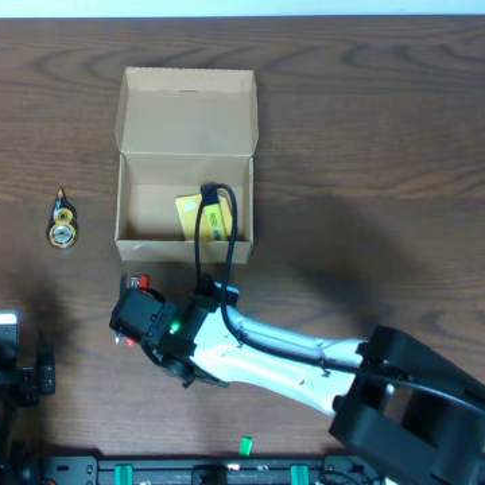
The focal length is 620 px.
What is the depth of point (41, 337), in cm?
79.5
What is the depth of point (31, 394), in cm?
74.9
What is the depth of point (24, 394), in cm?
74.8
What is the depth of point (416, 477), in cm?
43.4
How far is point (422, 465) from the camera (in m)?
0.437
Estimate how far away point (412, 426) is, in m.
0.469
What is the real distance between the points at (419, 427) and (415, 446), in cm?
3.0
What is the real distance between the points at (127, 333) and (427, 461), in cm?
35.8
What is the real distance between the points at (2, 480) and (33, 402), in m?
0.152
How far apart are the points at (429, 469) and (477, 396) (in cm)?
7.0
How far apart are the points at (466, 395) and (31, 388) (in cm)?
49.1
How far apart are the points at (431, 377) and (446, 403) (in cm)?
2.9
